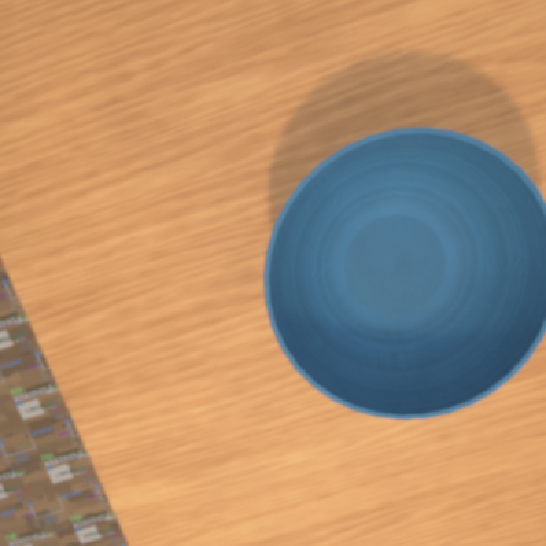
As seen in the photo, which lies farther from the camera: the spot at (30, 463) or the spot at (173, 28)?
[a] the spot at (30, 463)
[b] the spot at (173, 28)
[a]

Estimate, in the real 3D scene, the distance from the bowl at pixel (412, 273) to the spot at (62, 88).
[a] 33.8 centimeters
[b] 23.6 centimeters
[b]

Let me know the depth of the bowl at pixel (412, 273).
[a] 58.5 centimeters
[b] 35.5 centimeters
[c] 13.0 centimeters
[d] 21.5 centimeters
[b]

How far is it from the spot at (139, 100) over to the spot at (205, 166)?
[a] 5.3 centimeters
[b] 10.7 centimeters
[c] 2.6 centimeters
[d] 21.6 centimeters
[a]

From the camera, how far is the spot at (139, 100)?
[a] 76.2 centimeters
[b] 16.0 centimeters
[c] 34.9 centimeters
[c]

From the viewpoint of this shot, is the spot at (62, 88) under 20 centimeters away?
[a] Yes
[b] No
[b]

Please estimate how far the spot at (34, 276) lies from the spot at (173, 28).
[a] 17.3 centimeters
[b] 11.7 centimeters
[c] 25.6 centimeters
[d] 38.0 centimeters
[a]

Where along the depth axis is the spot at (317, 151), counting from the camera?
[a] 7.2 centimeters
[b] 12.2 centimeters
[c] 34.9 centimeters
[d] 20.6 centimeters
[c]

